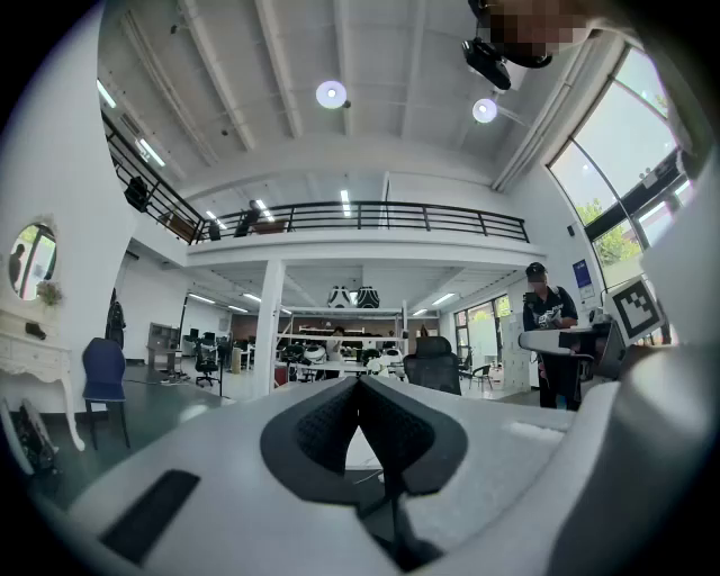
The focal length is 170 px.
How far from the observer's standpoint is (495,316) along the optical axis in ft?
13.774

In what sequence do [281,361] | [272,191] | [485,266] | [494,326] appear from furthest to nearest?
[272,191] > [494,326] > [485,266] > [281,361]

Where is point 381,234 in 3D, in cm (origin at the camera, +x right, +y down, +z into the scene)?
(38.1, -84.9, 257.7)

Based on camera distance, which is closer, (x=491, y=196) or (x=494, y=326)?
(x=491, y=196)

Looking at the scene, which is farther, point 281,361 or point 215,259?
point 215,259

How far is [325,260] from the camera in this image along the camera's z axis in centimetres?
266.7

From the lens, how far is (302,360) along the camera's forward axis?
2279 millimetres

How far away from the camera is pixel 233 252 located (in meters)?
2.736

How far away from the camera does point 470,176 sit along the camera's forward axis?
3346mm

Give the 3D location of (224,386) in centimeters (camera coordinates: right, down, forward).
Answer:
(-344.9, 254.6, 334.6)

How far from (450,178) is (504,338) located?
407.7 centimetres

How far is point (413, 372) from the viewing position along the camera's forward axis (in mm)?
1152

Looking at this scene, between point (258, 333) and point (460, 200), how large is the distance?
479.9 cm

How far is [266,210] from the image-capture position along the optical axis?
3198 mm

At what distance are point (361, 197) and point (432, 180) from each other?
2974 millimetres

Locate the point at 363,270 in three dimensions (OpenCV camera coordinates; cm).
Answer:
(12.7, -36.7, 344.9)

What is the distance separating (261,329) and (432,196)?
422.9 centimetres

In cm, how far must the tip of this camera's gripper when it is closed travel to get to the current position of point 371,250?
257.6

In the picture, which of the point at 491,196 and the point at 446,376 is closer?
the point at 446,376

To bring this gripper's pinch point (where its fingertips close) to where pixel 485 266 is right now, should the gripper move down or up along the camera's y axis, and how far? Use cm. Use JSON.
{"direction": "up", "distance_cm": 44.8}

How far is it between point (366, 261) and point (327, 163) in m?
2.862

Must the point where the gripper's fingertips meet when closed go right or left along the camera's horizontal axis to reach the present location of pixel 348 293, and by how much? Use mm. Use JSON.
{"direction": "left", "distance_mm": 159}

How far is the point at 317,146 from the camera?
3.688 meters

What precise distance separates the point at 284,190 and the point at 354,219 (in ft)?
13.664

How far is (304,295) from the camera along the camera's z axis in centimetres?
519.2

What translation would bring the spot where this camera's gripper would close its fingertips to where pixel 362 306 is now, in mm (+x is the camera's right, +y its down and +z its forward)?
(69, 222, 2431)

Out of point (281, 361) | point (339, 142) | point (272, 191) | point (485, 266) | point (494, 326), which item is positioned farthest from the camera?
point (272, 191)
